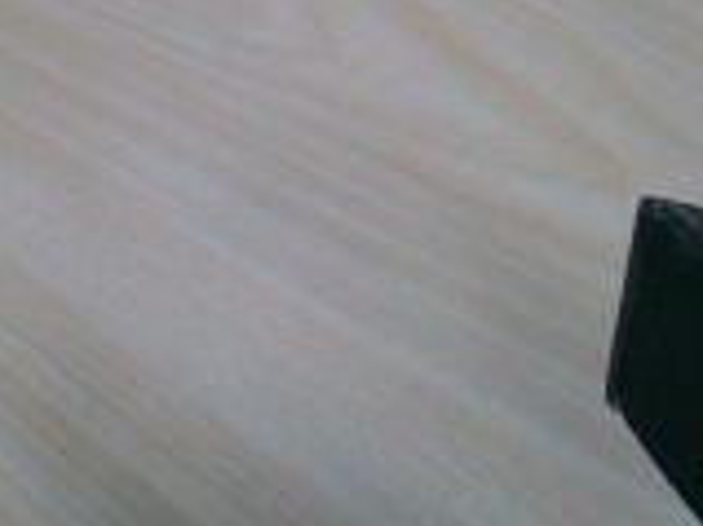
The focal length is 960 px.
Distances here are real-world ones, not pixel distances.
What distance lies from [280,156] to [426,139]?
0.026 m

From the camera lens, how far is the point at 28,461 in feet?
0.453

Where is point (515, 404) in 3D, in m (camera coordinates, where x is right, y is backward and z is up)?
(0.023, -0.149, -0.020)

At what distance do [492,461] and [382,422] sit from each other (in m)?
0.016

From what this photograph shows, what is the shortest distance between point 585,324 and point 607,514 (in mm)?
29

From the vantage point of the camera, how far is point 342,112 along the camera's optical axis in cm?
17.6

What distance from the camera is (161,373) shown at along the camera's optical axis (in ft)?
0.483

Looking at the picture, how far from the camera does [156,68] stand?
18.0 centimetres

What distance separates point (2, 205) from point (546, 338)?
0.301 feet

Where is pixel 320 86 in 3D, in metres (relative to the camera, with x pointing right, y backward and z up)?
(-0.006, -0.180, 0.033)

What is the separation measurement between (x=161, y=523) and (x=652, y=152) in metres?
0.102

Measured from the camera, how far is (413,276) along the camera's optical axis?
159 millimetres

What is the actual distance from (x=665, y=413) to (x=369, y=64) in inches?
4.09

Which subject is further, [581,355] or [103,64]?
[103,64]

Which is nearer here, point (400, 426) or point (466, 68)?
point (400, 426)

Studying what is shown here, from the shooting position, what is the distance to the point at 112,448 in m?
0.140

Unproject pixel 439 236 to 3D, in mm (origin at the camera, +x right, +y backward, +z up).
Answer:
(14, -163, 5)

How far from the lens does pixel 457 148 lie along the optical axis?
17.4cm

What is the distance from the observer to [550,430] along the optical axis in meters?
0.147

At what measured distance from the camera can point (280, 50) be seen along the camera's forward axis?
184mm
